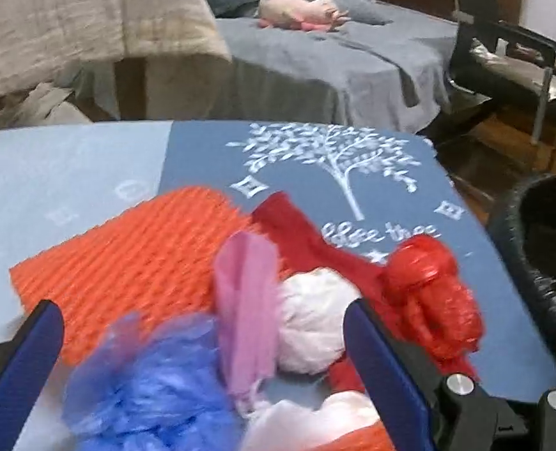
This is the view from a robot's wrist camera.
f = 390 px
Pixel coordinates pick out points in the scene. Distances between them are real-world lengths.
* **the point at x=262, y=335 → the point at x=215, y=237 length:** 5.9 centimetres
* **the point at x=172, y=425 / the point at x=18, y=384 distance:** 8.2 centimetres
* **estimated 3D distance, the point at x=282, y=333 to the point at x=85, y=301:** 9.9 centimetres
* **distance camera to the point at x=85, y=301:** 15.8 centimetres
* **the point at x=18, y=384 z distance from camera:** 7.1 centimetres
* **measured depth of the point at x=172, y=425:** 13.9 centimetres
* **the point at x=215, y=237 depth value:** 20.8 centimetres
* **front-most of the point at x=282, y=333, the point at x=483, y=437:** the point at x=483, y=437
